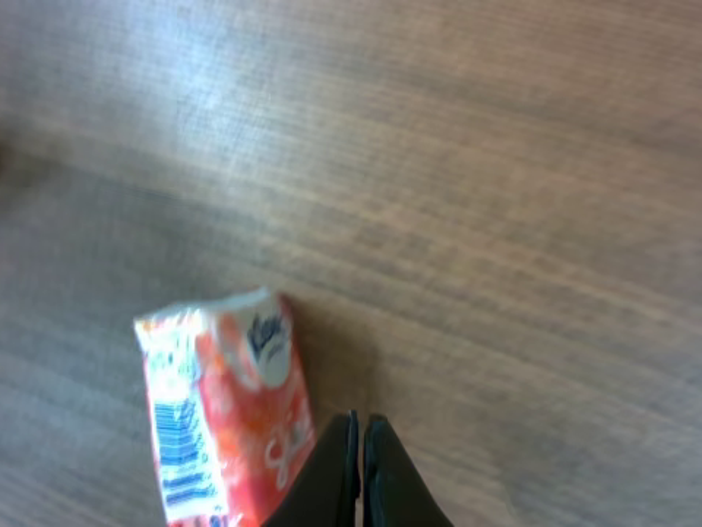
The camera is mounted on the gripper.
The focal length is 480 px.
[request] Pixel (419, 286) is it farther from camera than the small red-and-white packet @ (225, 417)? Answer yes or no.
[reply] Yes.
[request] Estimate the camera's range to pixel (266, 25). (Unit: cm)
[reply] 15.3 cm.
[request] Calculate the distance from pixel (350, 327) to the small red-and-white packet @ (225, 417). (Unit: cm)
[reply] Best guess: 5.5 cm.
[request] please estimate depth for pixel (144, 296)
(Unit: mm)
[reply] Close to 170 mm.
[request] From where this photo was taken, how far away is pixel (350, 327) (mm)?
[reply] It's about 153 mm away.
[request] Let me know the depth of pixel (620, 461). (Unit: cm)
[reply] Its depth is about 13.8 cm.
